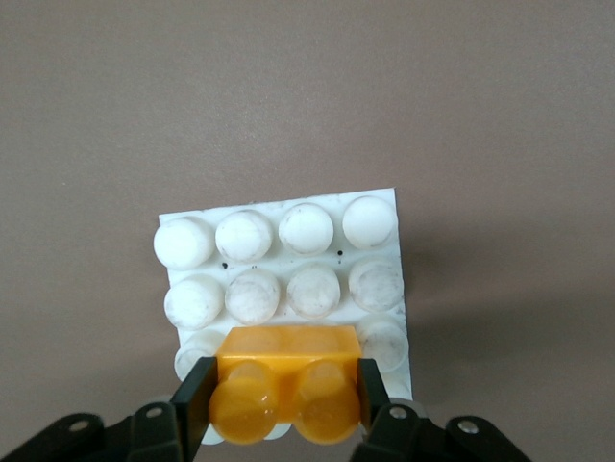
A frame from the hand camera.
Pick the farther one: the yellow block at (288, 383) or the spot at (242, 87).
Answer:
spot at (242, 87)
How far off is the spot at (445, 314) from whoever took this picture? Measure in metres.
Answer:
0.205
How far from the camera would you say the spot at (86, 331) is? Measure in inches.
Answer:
8.4
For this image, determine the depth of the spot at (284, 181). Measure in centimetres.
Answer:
20.1
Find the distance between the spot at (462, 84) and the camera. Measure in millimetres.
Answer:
191
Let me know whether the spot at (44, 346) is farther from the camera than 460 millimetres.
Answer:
No
